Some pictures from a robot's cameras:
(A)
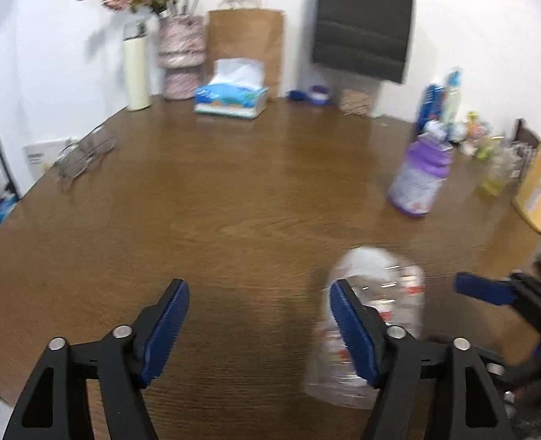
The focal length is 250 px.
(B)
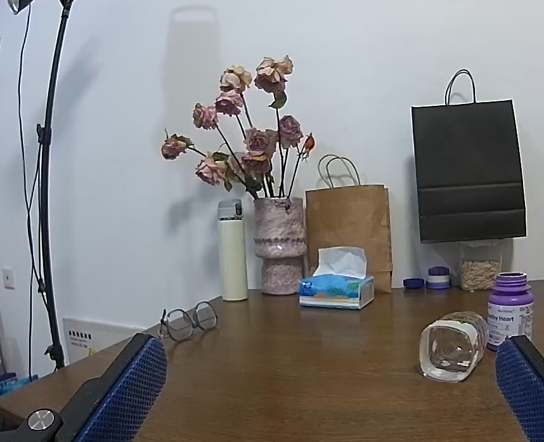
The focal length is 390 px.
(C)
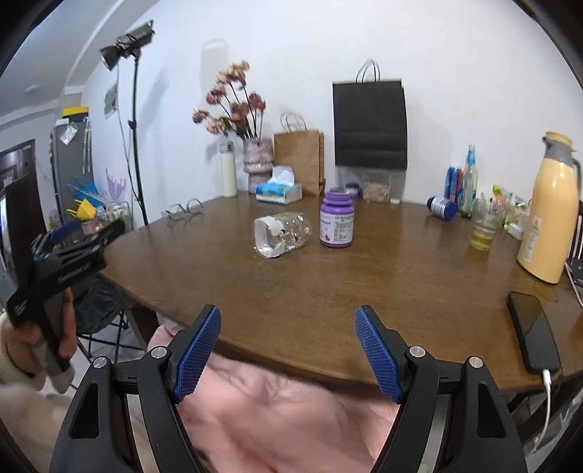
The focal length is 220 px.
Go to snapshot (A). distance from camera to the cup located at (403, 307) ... 13 cm
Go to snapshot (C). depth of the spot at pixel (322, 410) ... 18 cm
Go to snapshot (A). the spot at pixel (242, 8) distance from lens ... 50 cm
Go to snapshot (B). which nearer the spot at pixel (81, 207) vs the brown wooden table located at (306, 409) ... The brown wooden table located at (306, 409)
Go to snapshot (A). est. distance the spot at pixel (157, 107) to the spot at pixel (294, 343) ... 60 cm
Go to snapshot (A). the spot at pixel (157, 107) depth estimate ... 52 cm
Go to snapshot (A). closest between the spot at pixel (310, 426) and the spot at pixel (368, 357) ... The spot at pixel (368, 357)
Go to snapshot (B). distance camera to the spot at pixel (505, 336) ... 42 cm
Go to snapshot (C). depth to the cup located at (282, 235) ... 37 cm
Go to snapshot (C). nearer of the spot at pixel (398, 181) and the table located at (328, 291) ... The table located at (328, 291)
